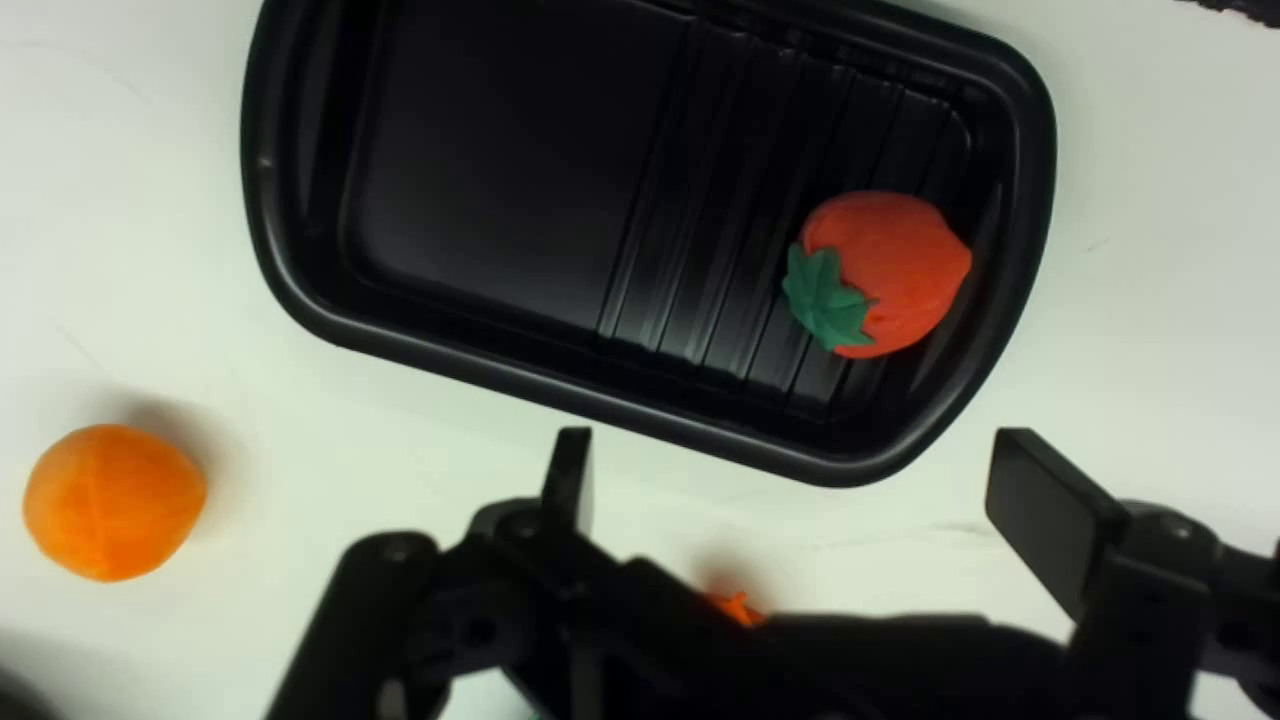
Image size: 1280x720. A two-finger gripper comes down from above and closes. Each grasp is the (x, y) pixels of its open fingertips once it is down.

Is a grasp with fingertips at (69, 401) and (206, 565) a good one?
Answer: Yes

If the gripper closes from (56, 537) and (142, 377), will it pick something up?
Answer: Yes

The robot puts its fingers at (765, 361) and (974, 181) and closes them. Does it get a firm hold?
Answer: Yes

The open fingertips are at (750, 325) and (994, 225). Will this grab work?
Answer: Yes

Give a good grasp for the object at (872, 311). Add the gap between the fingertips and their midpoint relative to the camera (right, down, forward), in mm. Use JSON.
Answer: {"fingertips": [[793, 364], [922, 161]], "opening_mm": 75, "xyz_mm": [68, -31, 237]}

